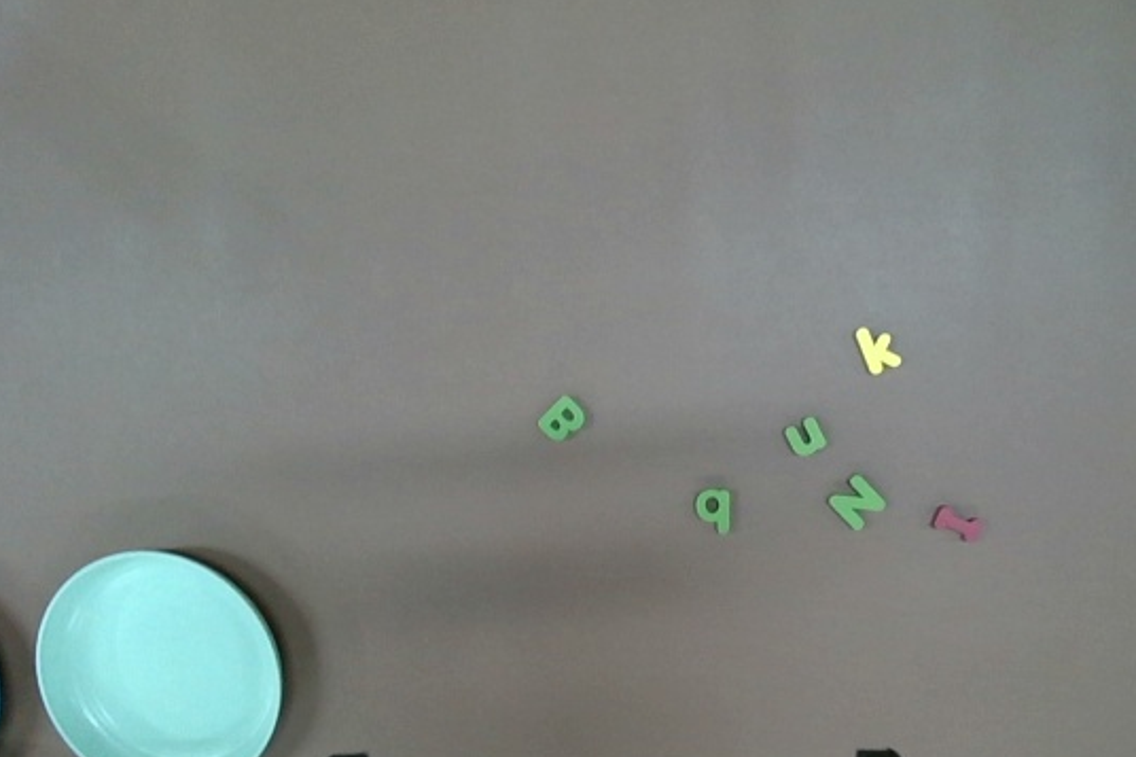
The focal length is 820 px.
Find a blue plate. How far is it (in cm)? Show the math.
Location: (153, 654)
Edges: (39, 674), (280, 674)
Span in the image = 280 − 39 = 241 px
True span ≈ 19.5 cm
Distance = focal length × true span ÷ span in the image = 820 × 19.5 ÷ 241 = 66.3 cm
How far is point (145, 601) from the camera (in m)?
0.643
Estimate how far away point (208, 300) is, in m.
0.609
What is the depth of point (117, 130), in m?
0.596
